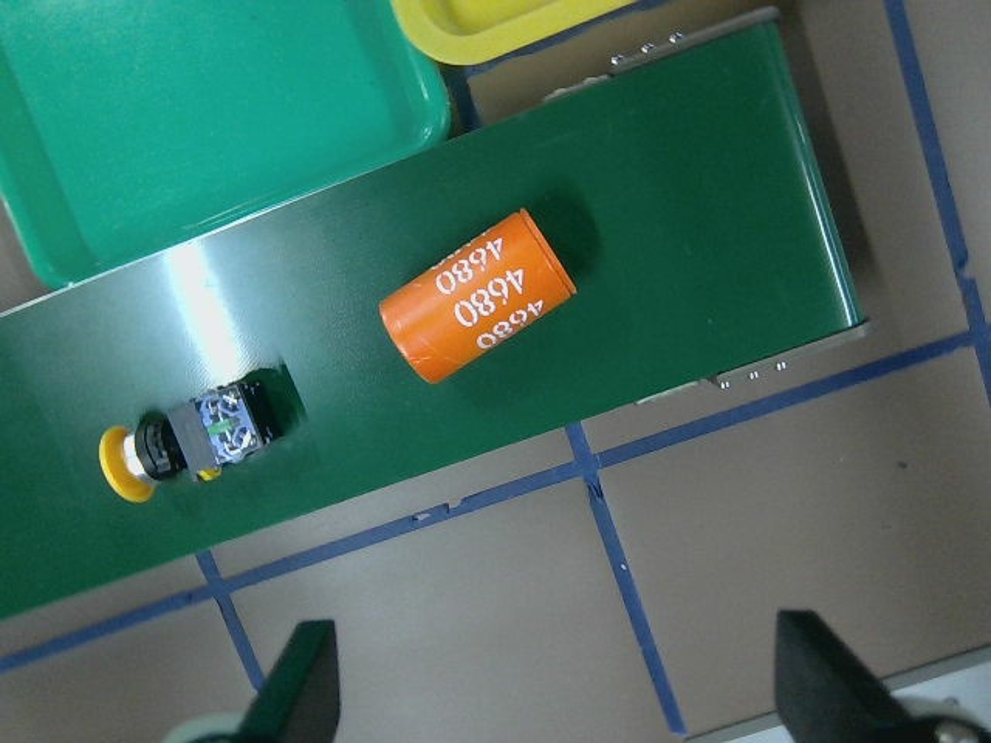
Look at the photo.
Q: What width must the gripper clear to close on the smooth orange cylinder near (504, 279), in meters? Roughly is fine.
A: 0.05 meters
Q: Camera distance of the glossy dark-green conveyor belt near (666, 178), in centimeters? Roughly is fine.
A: 34 centimeters
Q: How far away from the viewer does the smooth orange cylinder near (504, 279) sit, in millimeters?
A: 315 millimeters
